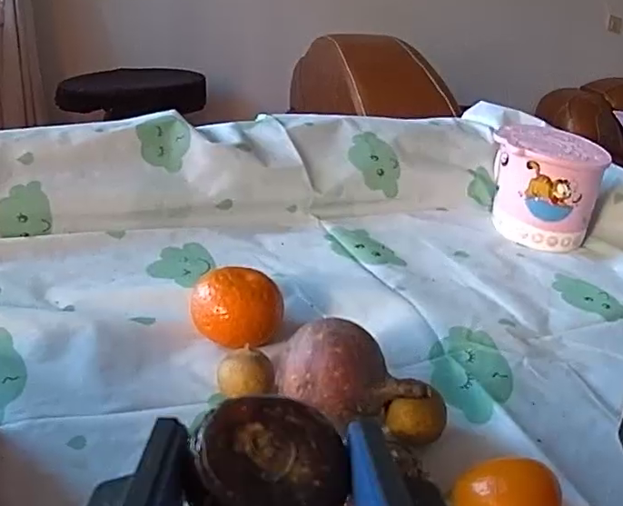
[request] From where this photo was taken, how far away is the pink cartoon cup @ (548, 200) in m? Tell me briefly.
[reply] Approximately 0.407 m.
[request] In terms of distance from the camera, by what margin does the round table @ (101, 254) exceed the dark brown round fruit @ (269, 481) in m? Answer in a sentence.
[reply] It's 0.247 m farther away.
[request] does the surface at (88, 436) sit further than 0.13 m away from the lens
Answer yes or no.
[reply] yes
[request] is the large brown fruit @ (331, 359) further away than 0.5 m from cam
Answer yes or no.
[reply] no
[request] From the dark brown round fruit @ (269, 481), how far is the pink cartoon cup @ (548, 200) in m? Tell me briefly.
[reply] roughly 0.375 m
